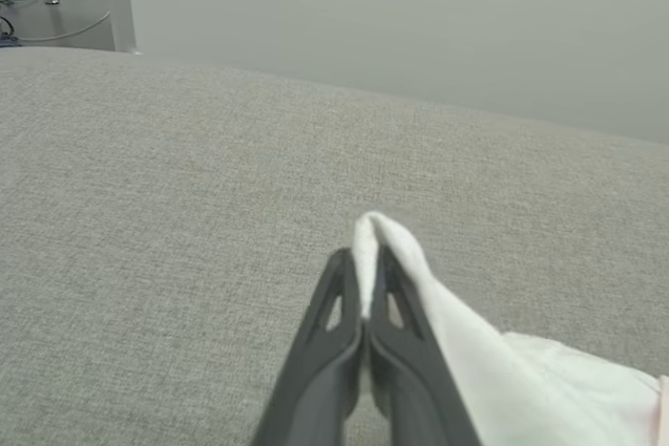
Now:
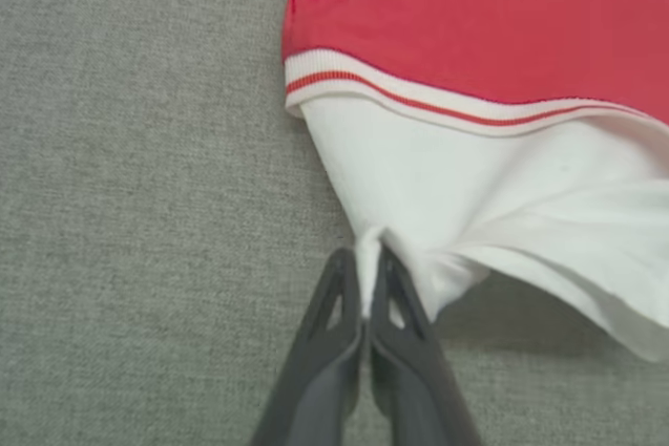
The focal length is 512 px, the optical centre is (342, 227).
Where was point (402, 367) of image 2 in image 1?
on the gripper
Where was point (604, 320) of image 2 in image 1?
out of view
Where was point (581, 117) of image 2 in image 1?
out of view
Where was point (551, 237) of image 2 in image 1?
out of view
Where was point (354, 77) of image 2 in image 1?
out of view
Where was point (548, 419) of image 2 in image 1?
out of view
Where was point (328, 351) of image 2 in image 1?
on the gripper
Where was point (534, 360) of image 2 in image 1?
out of view
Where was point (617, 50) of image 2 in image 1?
out of view
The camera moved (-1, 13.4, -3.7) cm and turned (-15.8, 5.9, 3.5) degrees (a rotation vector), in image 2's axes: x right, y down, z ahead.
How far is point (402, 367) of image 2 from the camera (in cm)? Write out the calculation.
In image 1: it moves with the camera, so can't triangulate
Estimated depth ≈ 7.5 cm
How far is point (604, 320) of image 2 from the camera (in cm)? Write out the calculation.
In image 1: out of view, so can't triangulate
Estimated depth ≈ 14.4 cm
